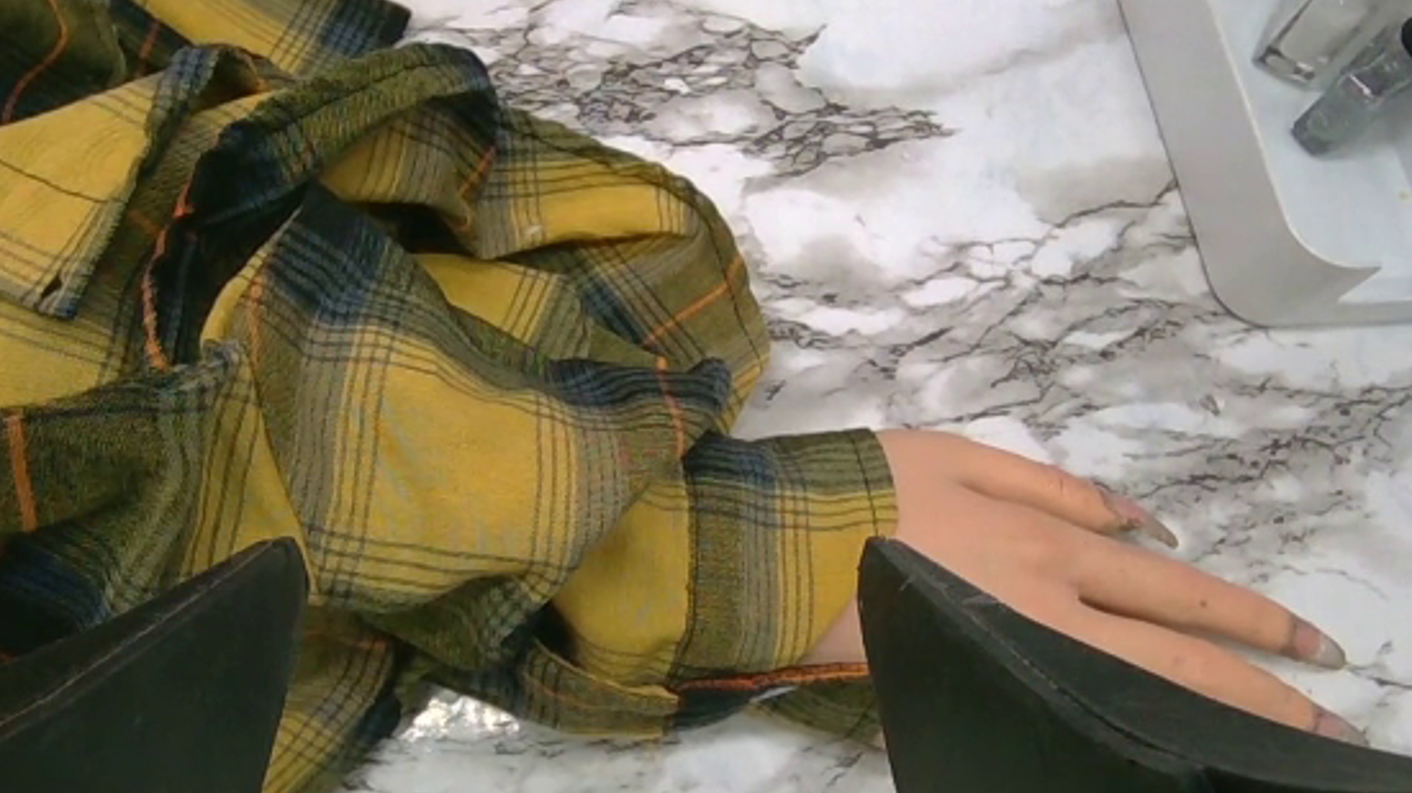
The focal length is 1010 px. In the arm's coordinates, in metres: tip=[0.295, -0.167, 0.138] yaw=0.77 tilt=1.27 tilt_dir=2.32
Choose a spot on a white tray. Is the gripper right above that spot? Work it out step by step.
White tray: pixel (1254, 186)
Where the gripper would land: (568, 662)
Offset right in the image ≈ 0.198 m
Offset up in the image ≈ 0.140 m
Image right, in the arm's axes = (cos(yaw), sin(yaw)) = (cos(0.77), sin(0.77)) = (0.718, 0.696)
Image up, in the arm's axes = (-sin(yaw), cos(yaw)) = (-0.696, 0.718)
Move = offset right × image right + offset up × image up = 0.198 × (0.718, 0.696) + 0.140 × (-0.696, 0.718) = (0.045, 0.238) m
Target = tip + move = (0.295, -0.167) + (0.045, 0.238) = (0.340, 0.071) m
Distance to move = √(0.045² + 0.238²) = 0.242 m
Lined up (within 0.02 m)? 0.242 ≥ 0.02, so no
